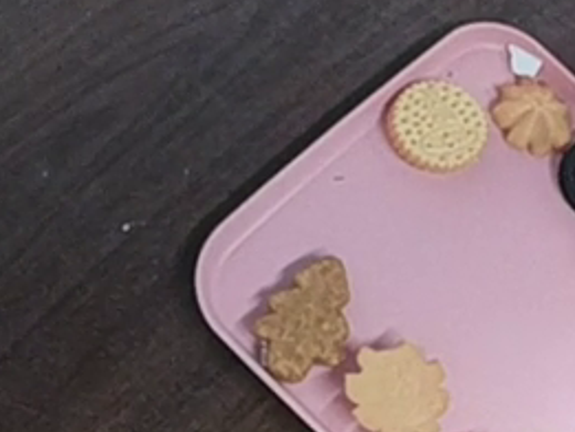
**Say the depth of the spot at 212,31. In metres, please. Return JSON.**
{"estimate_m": 0.374}

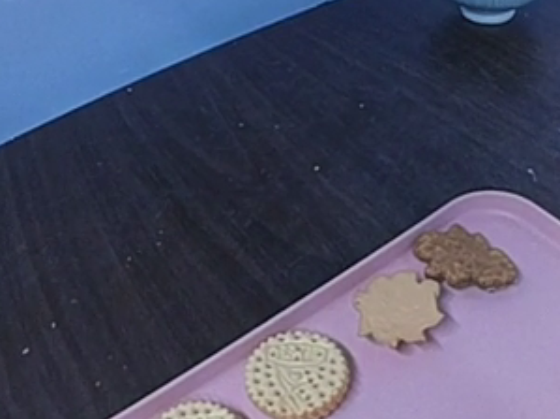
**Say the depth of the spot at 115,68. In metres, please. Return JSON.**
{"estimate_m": 0.552}

